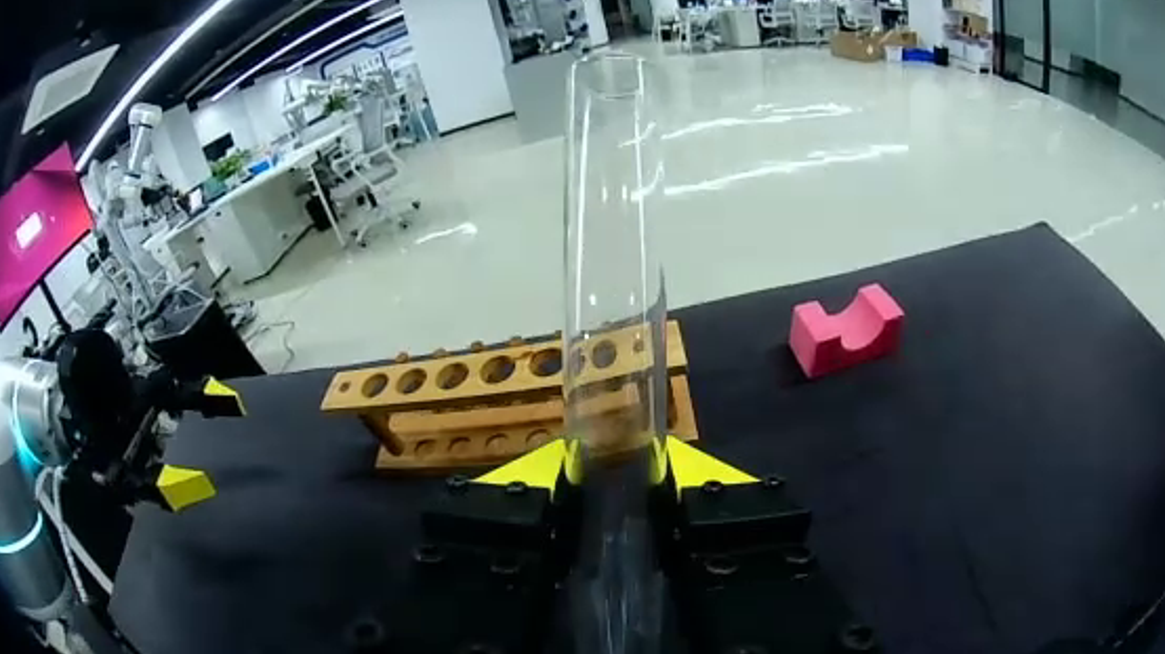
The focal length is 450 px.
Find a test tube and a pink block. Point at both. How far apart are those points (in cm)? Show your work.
Test tube: at (617, 381), depth ≈ 9.5 cm
Pink block: at (850, 337), depth ≈ 29.4 cm
Offset in the image plane ≈ 16.5 cm
Depth offset = 29.4 − 9.5 = 19.9 cm
Total distance = √(offset in the image plane² + depth offset²) = √(16.5² + 19.9²) = 25.9 cm
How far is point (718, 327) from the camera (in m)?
0.362
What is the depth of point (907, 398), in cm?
26.2
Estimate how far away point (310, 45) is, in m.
4.520
